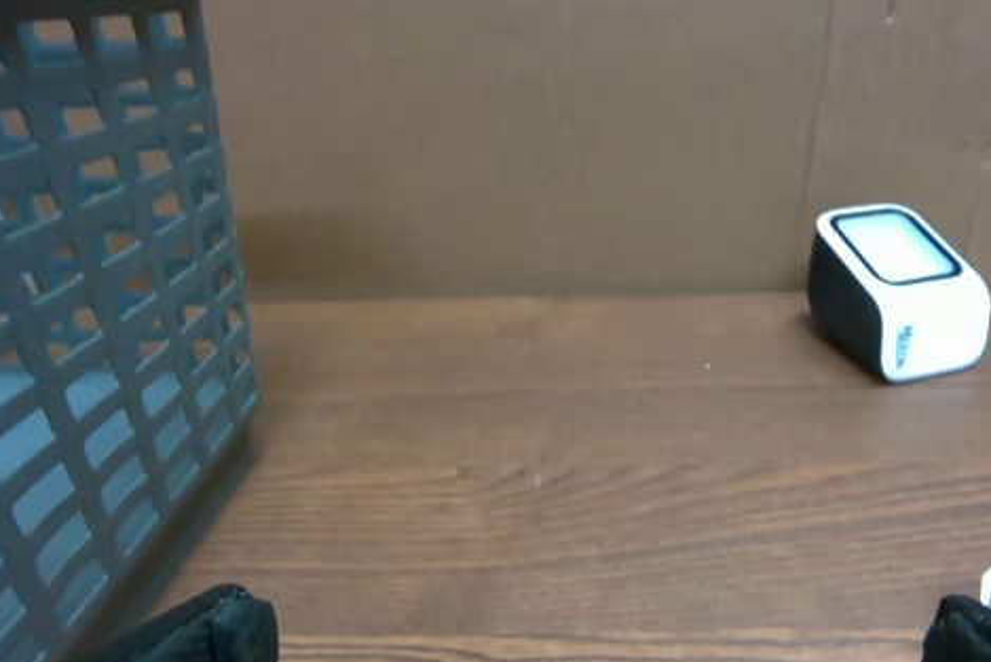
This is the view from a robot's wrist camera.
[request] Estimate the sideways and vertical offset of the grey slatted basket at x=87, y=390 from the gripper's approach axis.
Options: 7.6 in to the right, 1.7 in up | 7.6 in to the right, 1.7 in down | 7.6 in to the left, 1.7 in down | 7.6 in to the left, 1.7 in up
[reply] 7.6 in to the left, 1.7 in down
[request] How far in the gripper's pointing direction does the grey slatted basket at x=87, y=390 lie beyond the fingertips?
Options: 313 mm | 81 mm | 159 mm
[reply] 159 mm
